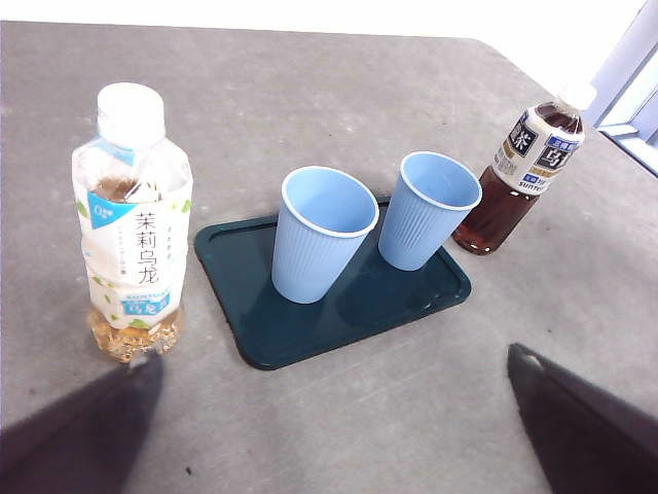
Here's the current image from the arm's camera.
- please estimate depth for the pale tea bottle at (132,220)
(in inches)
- 9.9 inches
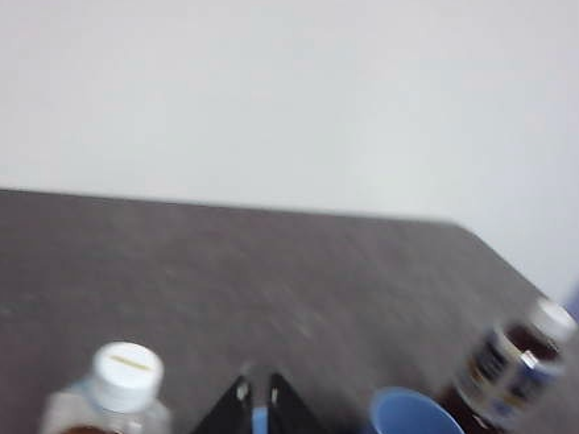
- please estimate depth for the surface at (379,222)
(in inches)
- 43.6 inches
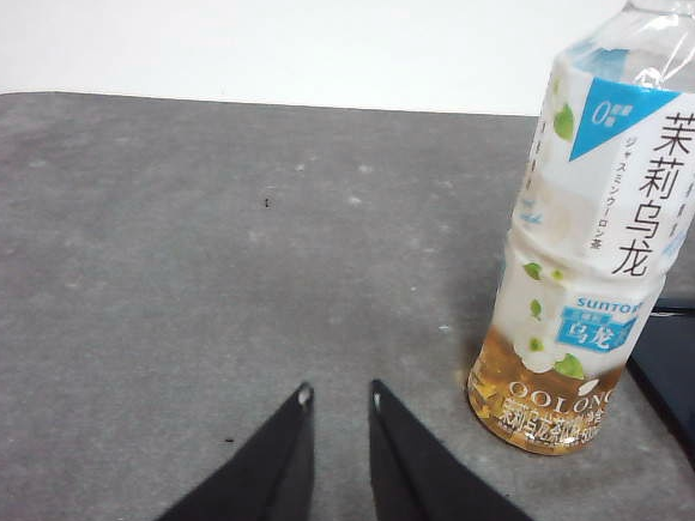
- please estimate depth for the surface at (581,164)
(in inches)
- 7.3 inches
